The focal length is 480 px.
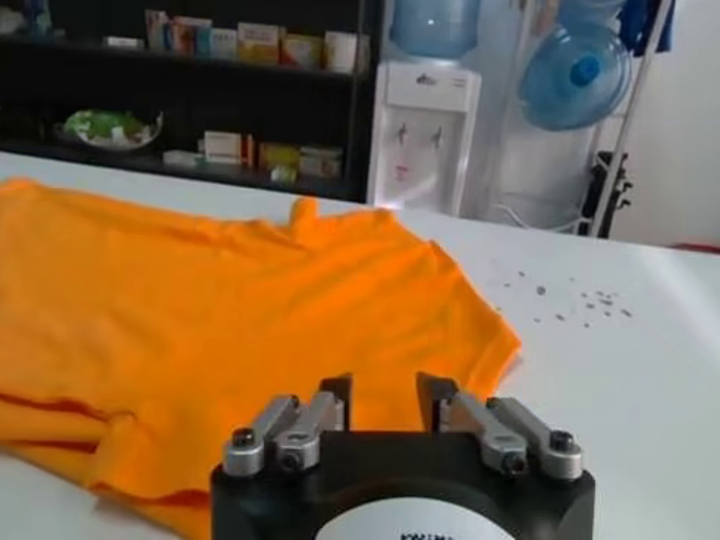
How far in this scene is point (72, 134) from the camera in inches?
69.62

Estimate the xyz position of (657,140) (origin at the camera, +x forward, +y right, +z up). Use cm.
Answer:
(167.4, 104.9, 45.7)

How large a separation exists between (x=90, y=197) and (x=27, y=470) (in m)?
0.361

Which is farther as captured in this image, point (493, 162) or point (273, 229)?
point (493, 162)

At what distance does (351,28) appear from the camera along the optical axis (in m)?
1.665

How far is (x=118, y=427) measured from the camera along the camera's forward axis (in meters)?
0.245

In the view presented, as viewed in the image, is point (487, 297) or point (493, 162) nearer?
point (487, 297)

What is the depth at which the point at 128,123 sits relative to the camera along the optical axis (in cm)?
183.1

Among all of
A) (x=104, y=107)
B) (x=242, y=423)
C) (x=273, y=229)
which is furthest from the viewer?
(x=104, y=107)

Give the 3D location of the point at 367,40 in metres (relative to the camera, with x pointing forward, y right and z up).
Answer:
(1.499, 0.023, 0.717)

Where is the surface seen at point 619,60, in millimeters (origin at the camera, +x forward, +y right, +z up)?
(1235, 674, 542)

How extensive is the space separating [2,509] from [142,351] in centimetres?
11.4

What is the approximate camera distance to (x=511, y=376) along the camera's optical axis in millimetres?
316

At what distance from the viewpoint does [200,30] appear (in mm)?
1704

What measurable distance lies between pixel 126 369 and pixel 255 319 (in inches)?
3.62

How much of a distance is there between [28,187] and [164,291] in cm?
28.9

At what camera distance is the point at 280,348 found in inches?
12.77

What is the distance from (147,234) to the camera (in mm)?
462

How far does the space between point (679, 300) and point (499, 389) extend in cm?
23.9

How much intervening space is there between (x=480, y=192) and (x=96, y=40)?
4.972 ft

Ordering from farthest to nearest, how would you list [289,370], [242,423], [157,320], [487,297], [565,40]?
[565,40] → [487,297] → [157,320] → [289,370] → [242,423]

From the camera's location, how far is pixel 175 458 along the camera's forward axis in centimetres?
24.0

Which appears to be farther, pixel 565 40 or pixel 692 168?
pixel 692 168
